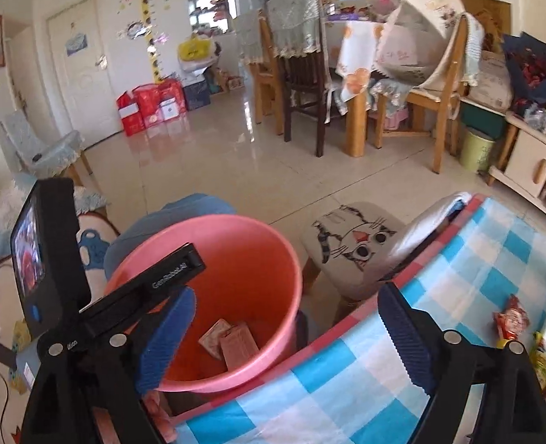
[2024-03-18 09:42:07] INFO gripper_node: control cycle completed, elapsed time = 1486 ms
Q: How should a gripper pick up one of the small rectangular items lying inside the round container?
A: It should reach in from above, close gently on opposite sides of the item, and lift it straight up without striking the rim.
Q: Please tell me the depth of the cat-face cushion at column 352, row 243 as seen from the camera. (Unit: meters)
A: Seen from the camera, the cat-face cushion at column 352, row 243 lies at a depth of 0.57 metres.
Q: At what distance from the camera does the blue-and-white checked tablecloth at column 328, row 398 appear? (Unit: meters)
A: In camera coordinates, the blue-and-white checked tablecloth at column 328, row 398 has a depth of 0.18 metres.
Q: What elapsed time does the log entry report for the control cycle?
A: The log entry reports an elapsed time of 1486 ms.
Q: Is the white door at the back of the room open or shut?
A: It is shut.
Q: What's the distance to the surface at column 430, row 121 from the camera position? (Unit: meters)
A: From where the picture was taken, the surface at column 430, row 121 is about 1.49 metres away.
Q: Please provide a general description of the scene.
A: The photograph shows a domestic room with a pale, glossy tiled floor, wooden chairs and covered tables. In the foreground, black gripper fingers appear near a table and a plastic container. Red bags stand against the wall in the background.
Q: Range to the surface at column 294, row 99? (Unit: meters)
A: Seen from the camera, the surface at column 294, row 99 lies at a depth of 1.50 metres.
